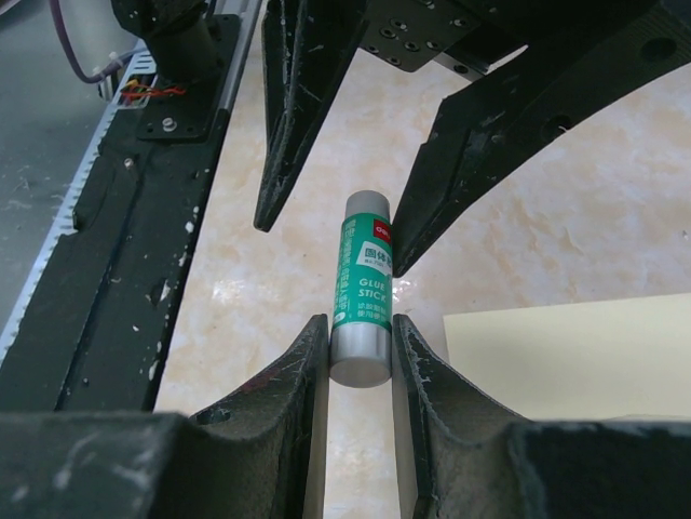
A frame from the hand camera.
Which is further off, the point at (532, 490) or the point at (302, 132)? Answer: The point at (302, 132)
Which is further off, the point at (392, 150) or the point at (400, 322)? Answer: The point at (392, 150)
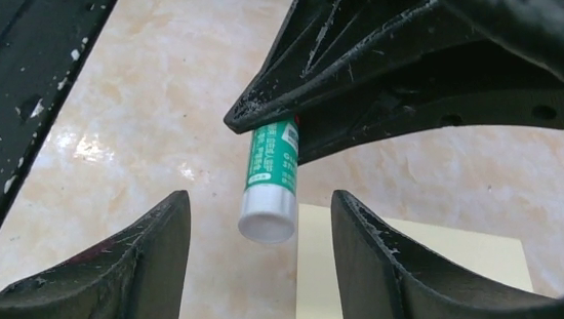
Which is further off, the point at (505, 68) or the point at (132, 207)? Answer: The point at (132, 207)
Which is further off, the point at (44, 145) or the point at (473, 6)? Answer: The point at (44, 145)
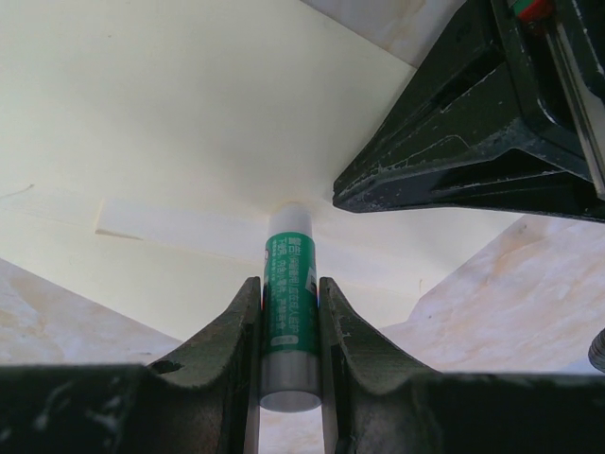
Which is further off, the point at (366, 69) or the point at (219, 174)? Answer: The point at (219, 174)
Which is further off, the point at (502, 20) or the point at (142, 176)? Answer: The point at (142, 176)
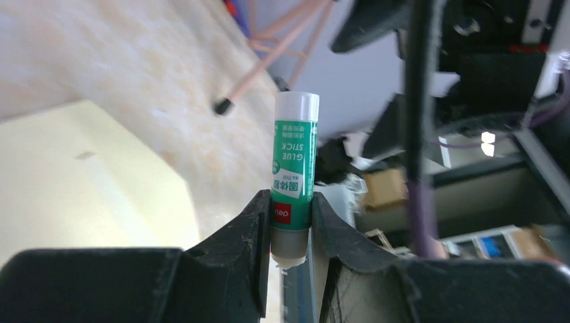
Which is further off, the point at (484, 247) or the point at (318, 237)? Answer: The point at (484, 247)
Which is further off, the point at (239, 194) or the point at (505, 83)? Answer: The point at (239, 194)
